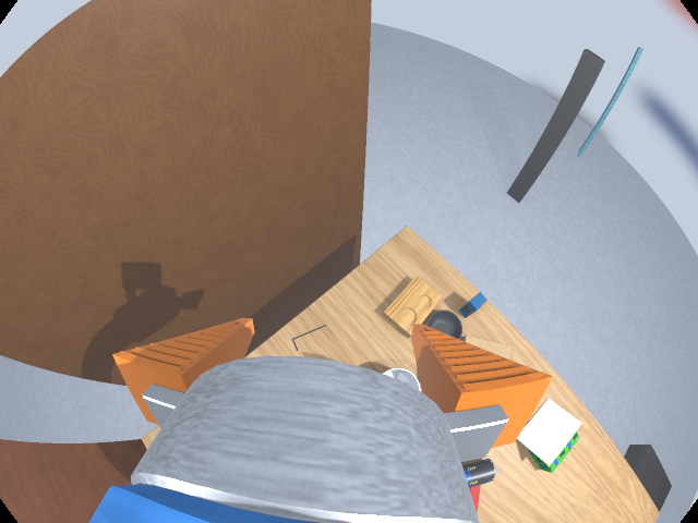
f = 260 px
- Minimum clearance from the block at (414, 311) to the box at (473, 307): 4.9 cm
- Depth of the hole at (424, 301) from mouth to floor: 0.4 cm
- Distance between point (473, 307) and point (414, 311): 12.0 cm
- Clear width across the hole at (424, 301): 3.0 cm
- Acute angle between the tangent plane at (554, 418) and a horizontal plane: 37 deg
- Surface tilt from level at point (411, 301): 1 deg
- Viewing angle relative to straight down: 27 deg
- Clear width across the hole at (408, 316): 3.7 cm
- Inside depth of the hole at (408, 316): 0.5 cm
